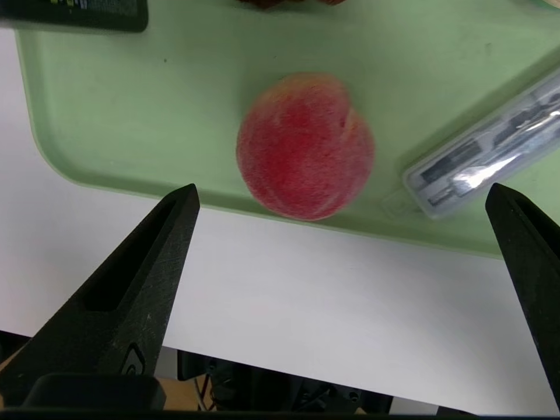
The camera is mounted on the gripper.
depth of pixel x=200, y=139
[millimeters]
248 mm
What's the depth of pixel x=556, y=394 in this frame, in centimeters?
7.7 cm
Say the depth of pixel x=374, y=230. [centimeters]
24.0 cm
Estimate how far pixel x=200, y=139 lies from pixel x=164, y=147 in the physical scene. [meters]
0.027 m
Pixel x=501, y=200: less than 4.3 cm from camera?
nope
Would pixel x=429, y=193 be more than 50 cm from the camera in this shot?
nope
